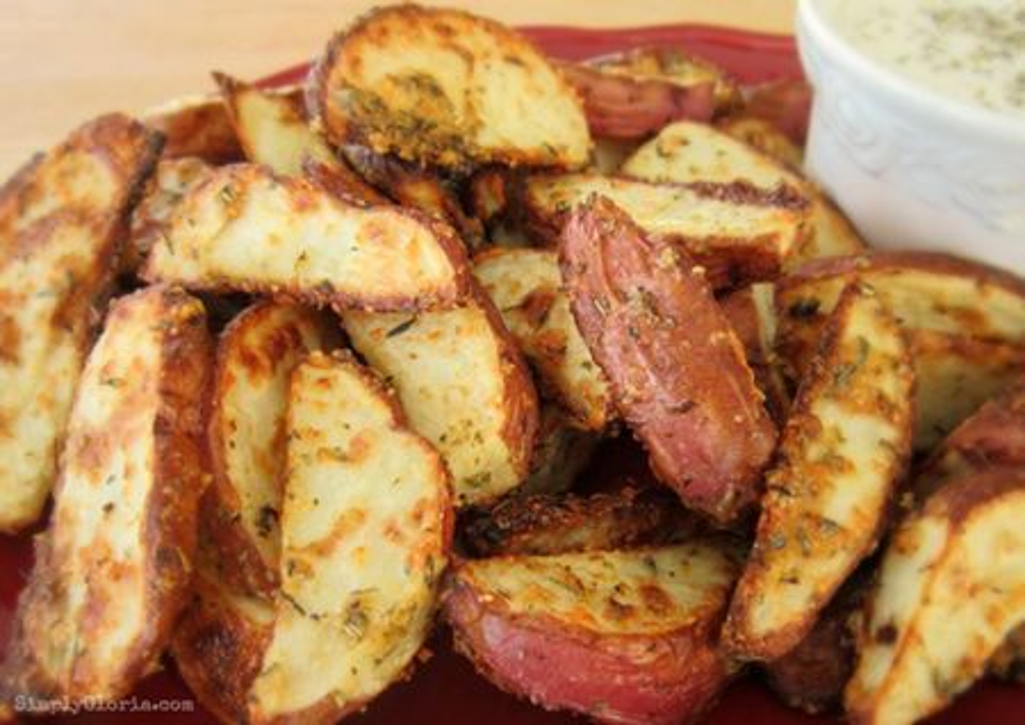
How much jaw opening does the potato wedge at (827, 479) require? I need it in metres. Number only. 0.020
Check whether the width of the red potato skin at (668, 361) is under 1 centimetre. no
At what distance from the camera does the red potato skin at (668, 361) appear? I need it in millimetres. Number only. 325
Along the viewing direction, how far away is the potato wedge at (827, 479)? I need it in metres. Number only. 0.333
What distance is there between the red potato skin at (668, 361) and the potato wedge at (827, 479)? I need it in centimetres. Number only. 3.6
